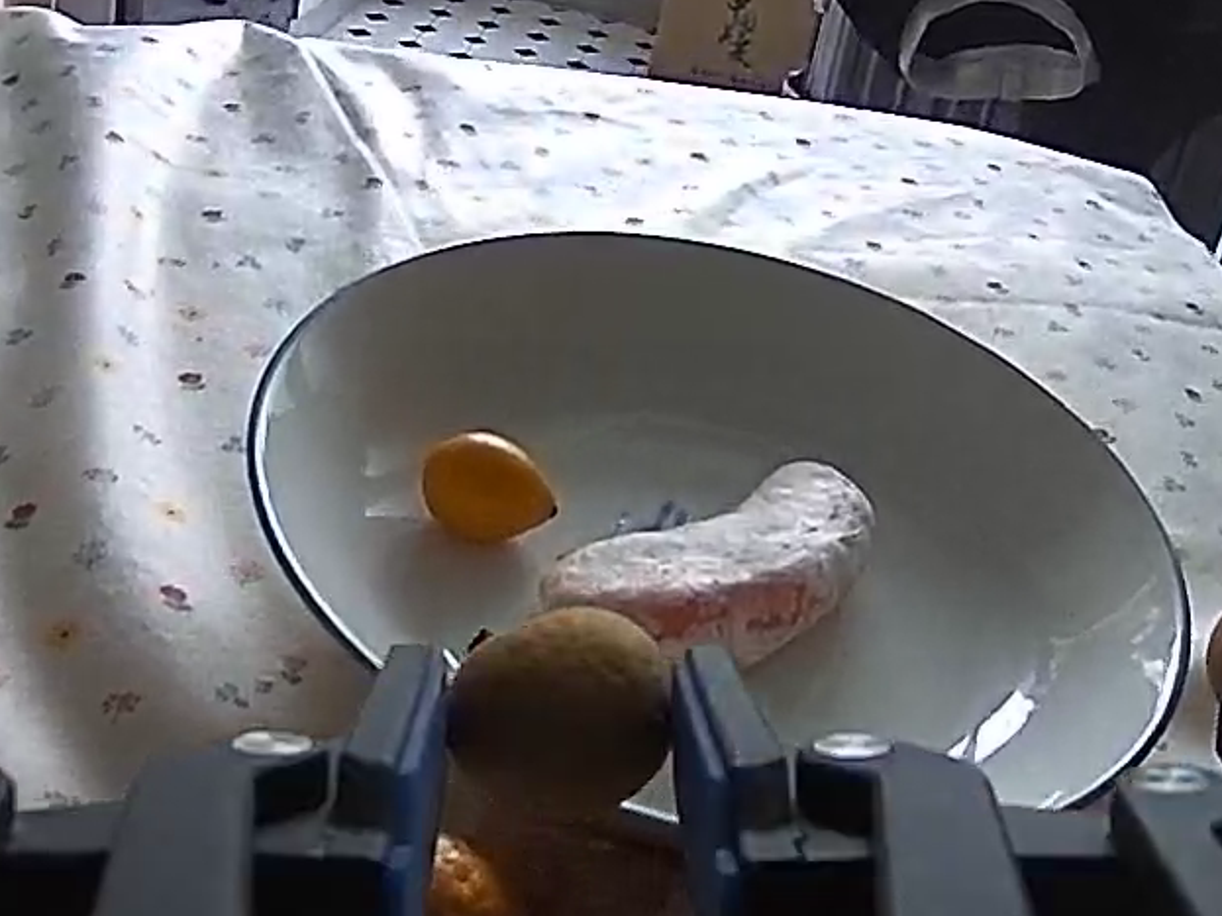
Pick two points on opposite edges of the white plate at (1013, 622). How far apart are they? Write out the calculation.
Actual size ≈ 21.0 cm
Opposite edges: (257, 389), (1184, 595)
Apparent size = √((1184 - 257)² + (595 - 389)²) = 950 px
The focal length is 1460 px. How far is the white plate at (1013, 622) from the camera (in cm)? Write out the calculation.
Depth = focal length × actual size / apparent size = 1460 × 21.0 / 950 = 32.3 cm
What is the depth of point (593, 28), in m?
2.799
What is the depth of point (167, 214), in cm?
43.6
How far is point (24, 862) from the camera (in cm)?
8.7
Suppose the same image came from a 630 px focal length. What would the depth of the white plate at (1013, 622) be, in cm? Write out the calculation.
Depth = focal length × actual size / apparent size = 630 × 21.0 / 950 = 13.9 cm
